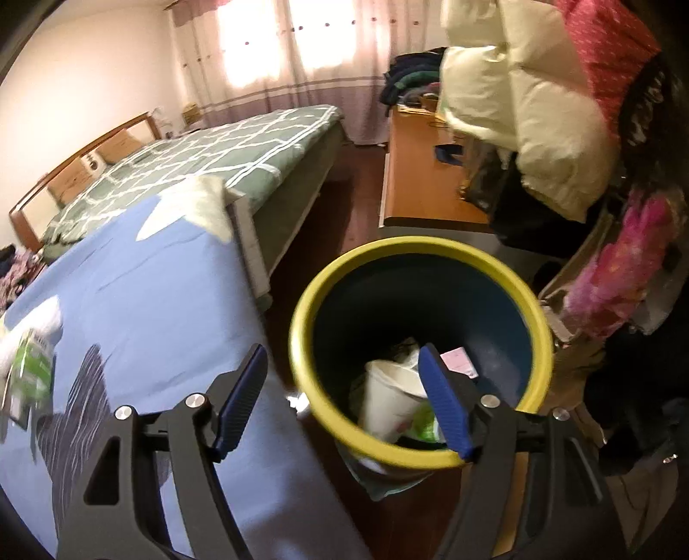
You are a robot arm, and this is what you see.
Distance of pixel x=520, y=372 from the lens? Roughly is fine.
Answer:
20 cm
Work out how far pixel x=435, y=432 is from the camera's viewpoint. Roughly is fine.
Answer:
24 cm
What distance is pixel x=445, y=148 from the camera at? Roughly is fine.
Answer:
77 cm
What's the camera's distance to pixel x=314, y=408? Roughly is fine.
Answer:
17 cm
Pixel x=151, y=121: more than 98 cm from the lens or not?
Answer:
Yes
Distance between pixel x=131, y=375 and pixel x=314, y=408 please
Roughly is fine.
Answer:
14 cm
